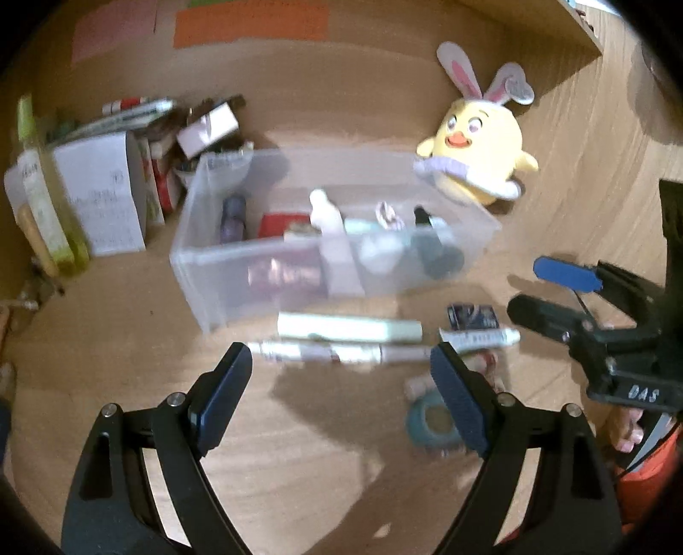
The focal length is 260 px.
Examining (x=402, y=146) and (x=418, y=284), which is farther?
(x=402, y=146)

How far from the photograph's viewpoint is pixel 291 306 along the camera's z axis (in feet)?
0.65

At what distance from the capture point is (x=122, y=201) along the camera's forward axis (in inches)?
7.25

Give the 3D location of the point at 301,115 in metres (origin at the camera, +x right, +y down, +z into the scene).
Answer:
(-0.058, -0.235, 0.329)

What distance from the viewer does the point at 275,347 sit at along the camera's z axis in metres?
0.17

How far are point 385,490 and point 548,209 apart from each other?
42.8 centimetres

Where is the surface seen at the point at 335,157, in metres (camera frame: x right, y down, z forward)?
(-0.007, -0.134, 0.273)

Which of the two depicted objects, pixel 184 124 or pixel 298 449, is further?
pixel 184 124

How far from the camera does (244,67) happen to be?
0.815ft

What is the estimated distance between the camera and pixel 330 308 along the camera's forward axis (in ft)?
0.69

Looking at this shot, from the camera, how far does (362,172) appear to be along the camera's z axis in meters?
0.30

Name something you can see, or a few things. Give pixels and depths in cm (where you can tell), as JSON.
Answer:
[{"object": "clear bin", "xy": [239, 273]}, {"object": "pale tube", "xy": [348, 330], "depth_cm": 18.5}]

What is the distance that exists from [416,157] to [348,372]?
0.27m

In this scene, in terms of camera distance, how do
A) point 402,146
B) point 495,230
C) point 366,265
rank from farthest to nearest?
point 402,146 > point 495,230 > point 366,265

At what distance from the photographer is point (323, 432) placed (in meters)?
0.14

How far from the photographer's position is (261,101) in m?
0.29

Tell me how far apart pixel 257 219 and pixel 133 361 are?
0.646 feet

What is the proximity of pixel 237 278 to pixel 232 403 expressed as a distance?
85mm
